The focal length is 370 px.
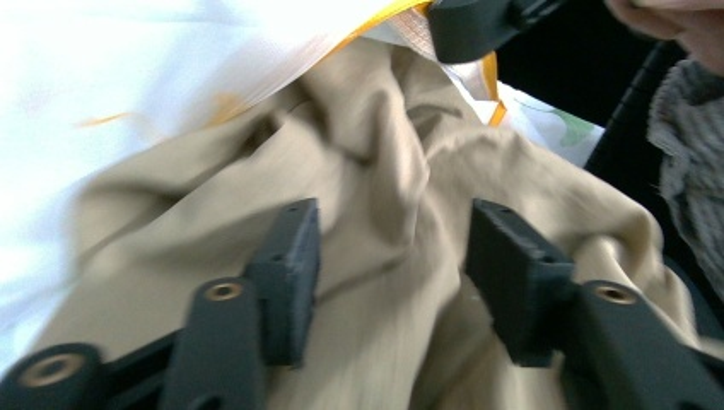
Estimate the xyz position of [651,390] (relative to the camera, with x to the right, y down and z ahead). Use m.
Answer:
(0.038, 0.024, 0.048)

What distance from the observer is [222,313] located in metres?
0.061

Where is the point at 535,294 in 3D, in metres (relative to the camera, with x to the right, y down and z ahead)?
(0.033, 0.017, 0.070)

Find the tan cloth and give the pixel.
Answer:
(385, 154)

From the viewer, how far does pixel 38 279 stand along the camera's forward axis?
0.153 metres

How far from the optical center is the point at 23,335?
0.141 meters

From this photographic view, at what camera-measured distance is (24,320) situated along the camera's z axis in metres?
0.146

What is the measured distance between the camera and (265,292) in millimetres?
71

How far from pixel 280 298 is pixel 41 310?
0.142 m

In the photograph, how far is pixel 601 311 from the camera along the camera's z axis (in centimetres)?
6.1

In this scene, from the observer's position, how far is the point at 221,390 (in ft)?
0.156

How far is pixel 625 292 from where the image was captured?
0.066m
